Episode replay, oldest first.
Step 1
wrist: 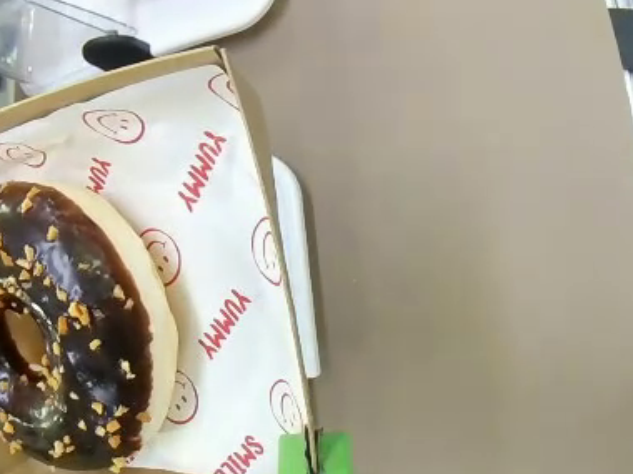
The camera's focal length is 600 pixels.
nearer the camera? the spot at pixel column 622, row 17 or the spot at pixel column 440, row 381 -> It's the spot at pixel column 440, row 381.
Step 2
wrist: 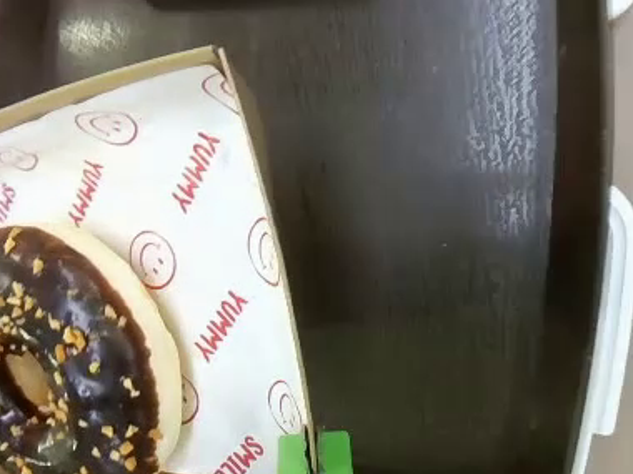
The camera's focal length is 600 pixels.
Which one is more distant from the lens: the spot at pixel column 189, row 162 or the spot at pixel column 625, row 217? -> I'd go with the spot at pixel column 625, row 217.
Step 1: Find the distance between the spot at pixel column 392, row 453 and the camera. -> Roughly 445 mm.
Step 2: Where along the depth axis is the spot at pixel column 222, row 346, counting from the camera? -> It's about 183 mm away.
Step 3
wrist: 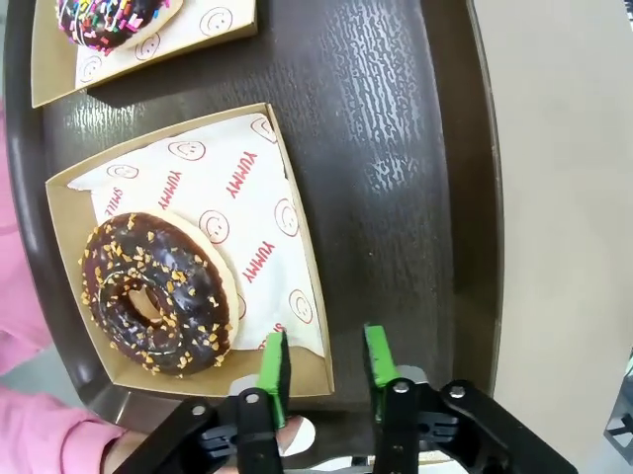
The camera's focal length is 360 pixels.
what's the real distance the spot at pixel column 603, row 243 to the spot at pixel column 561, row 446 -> Approximately 337 mm.
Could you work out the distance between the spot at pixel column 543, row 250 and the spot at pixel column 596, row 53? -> Approximately 246 mm.
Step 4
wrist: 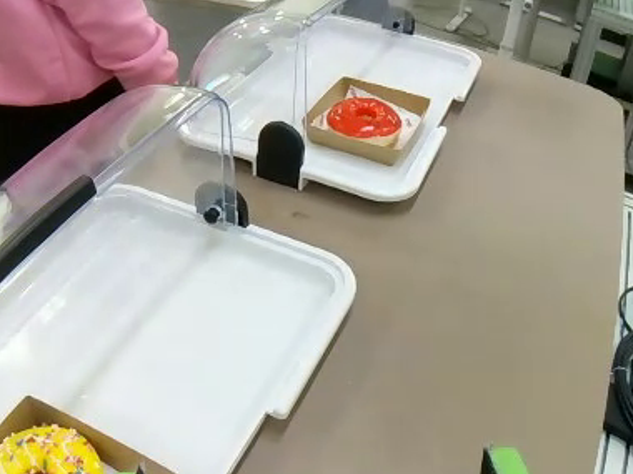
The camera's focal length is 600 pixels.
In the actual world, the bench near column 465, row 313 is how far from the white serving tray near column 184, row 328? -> Approximately 264 mm.
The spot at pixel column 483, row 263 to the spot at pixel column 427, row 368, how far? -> Looks like 158 mm.
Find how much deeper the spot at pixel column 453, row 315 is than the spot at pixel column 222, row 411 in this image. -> Depth difference is 103 mm.
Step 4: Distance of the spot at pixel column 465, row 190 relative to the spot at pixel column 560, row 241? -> It's about 130 mm.
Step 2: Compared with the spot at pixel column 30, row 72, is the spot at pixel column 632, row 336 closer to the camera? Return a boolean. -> false
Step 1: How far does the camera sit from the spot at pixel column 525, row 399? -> 411 mm or so.
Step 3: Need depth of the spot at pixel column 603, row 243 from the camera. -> Maybe 329 mm.
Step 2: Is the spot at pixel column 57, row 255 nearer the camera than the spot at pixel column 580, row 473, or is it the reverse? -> That would be the spot at pixel column 57, row 255.
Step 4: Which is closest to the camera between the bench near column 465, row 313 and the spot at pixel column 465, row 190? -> It looks like the bench near column 465, row 313 is nearer.
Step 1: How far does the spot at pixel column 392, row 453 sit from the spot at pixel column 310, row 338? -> That's roughly 112 mm.
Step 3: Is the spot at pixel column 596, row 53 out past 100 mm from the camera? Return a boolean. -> true
